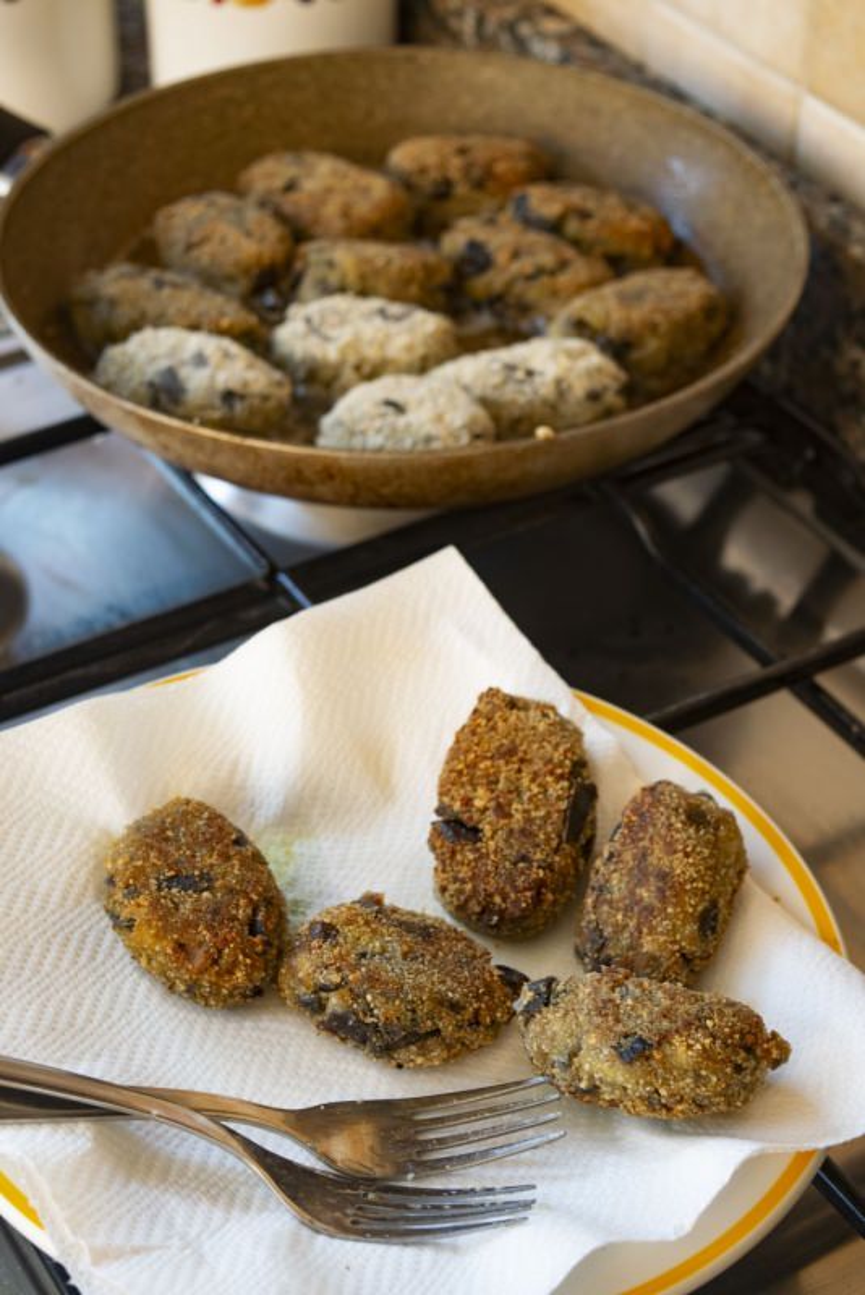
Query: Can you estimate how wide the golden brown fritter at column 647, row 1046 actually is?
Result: Looks like 1.5 in.
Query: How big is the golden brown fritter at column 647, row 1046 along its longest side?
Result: Estimated 2.9 in.
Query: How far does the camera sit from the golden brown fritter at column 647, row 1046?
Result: That's 25.3 in.
